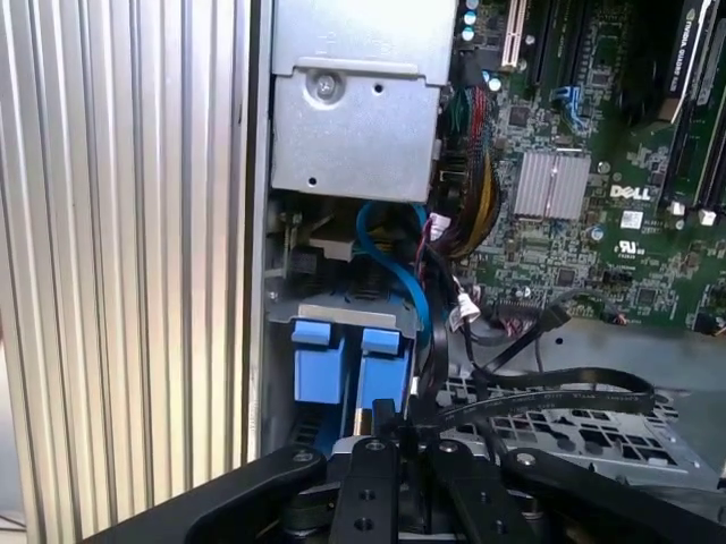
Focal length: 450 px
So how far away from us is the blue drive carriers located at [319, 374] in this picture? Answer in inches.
Approximately 8.1 inches.
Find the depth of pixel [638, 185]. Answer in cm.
Pixel [638, 185] sits about 29.8 centimeters away.
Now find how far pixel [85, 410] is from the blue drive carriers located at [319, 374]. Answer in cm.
That's roughly 32.8 centimeters.
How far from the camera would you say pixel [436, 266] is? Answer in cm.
Roughly 25.0 centimeters from the viewpoint.
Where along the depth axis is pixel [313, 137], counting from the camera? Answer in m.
Around 0.172 meters.
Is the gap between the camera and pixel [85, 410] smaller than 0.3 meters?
No
